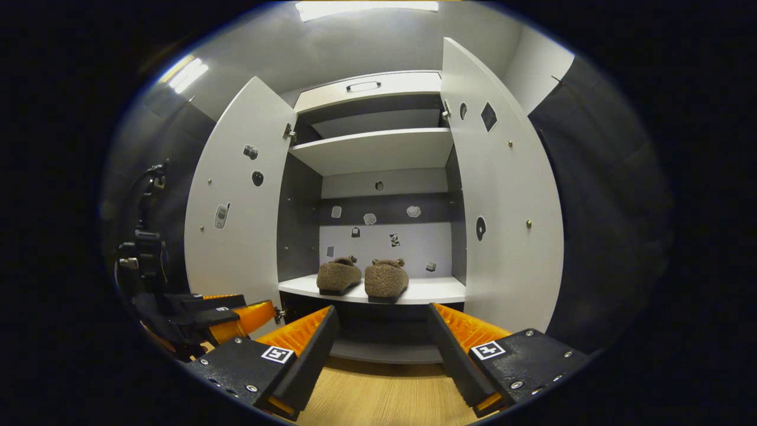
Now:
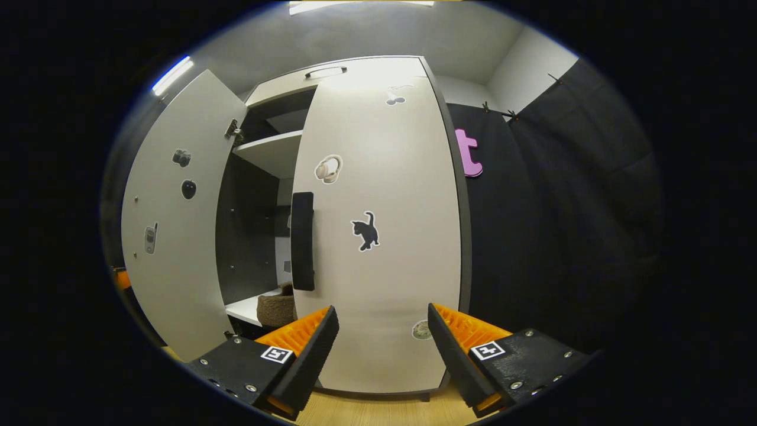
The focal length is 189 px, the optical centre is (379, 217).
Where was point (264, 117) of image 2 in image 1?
[309, 122]
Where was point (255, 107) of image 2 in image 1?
[303, 113]
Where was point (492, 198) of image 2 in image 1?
hidden
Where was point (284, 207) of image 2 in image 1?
[327, 200]
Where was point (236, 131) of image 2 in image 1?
[291, 133]
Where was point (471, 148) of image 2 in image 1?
hidden
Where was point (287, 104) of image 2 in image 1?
[329, 112]
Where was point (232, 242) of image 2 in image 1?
[287, 227]
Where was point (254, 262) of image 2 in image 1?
[302, 247]
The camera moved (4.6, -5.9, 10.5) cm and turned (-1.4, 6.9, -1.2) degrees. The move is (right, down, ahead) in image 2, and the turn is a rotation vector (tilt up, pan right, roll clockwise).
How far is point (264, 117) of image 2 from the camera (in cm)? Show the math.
Match in image 1: (309, 122)
Lens distortion: too large to triangulate
Depth ≈ 43.0 cm
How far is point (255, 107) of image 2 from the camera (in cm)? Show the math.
Match in image 1: (303, 113)
Lens distortion: too large to triangulate
Depth ≈ 36.3 cm
